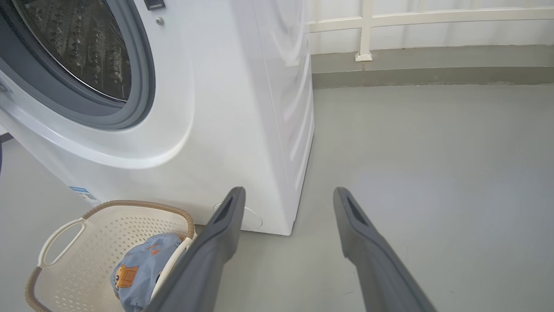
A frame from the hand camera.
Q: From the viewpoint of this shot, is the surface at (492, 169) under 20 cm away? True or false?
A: False
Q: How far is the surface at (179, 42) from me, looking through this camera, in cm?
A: Roughly 25.1 cm
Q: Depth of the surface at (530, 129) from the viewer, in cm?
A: Roughly 62.0 cm
